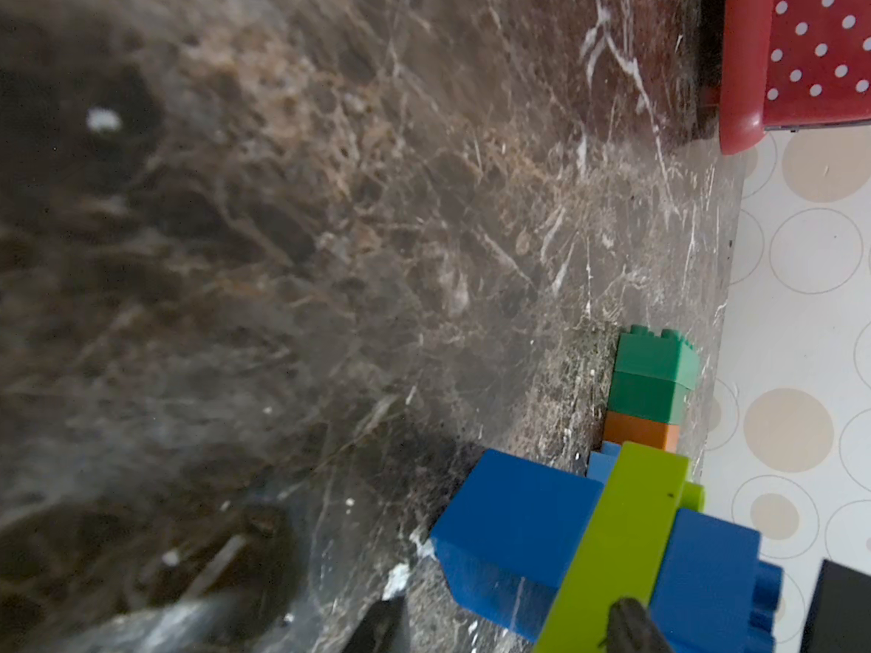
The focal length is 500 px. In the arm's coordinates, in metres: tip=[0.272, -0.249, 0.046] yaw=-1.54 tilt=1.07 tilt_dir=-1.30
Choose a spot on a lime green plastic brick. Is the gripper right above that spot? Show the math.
Lime green plastic brick: at (616, 560)
Spot straight below the gripper: (363, 560)
Error right in the picture ~ 0.031 m
Error up in the picture ~ -0.002 m
Picture right, in the arm's axes = (cos(yaw), sin(yaw)) = (cos(-1.54), sin(-1.54)) = (0.031, -1.000)
Picture up, in the arm's axes = (-sin(yaw), cos(yaw)) = (1.000, 0.031)
Move = error right * picture right + error up * picture up = 0.031 * (0.031, -1.000) + (-0.002) * (1.000, 0.031) = (-0.001, -0.031) m
Goal = tip + move = (0.272, -0.249) + (-0.001, -0.031) = (0.271, -0.280) m
Distance to move = sqrt((-0.001)**2 + (-0.031)**2) = 0.031 m
Lined up (within 0.02 m)? 0.031 >= 0.02, so no
